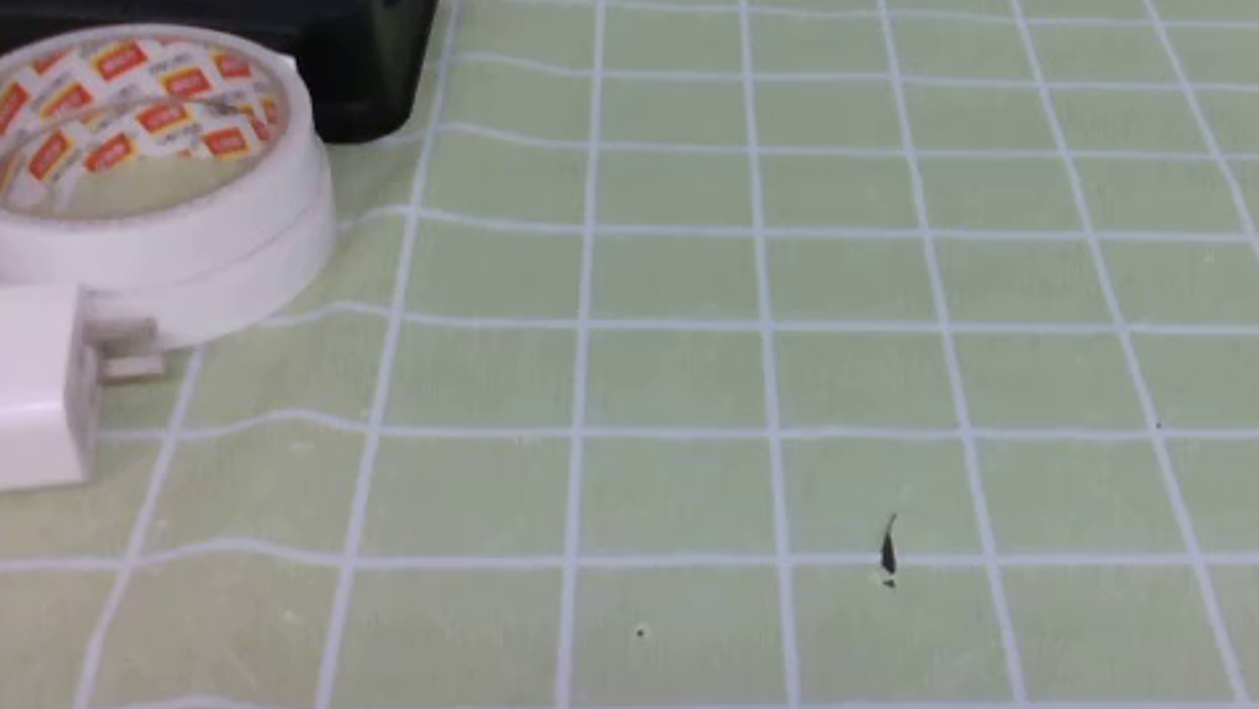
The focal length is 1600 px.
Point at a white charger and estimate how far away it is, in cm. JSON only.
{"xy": [25, 390], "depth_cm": 33.9}
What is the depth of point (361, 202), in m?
0.428
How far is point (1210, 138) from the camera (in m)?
0.479
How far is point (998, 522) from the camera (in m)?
0.366
